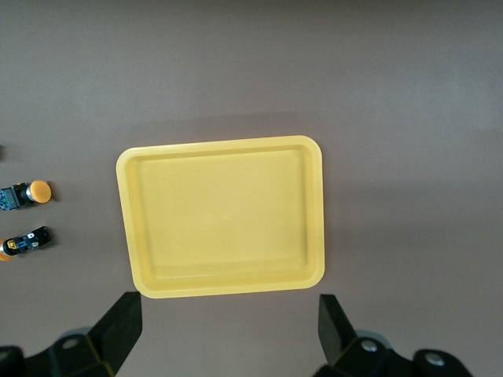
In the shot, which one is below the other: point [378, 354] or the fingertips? point [378, 354]
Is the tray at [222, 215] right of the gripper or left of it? left
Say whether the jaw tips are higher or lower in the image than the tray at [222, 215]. lower
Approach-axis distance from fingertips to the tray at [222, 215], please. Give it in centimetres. 37
